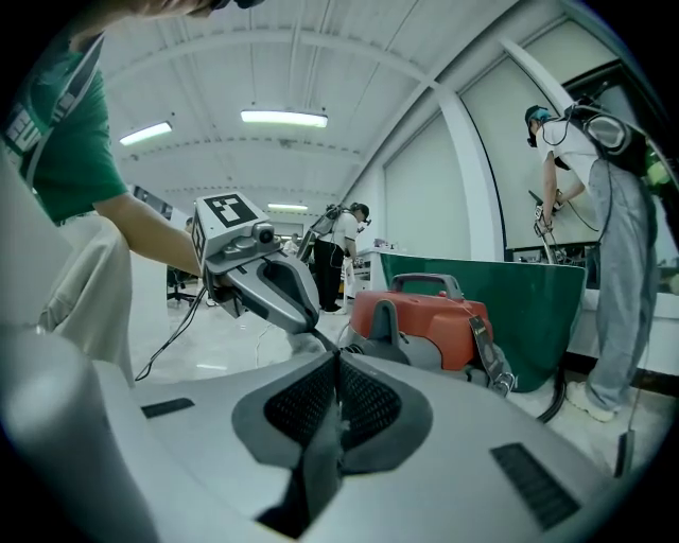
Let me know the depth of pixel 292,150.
2369mm.
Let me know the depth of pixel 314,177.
3615mm.
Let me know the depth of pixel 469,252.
1253mm.
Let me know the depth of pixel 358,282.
2077mm.
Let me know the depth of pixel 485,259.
955mm.
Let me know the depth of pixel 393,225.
2447mm.
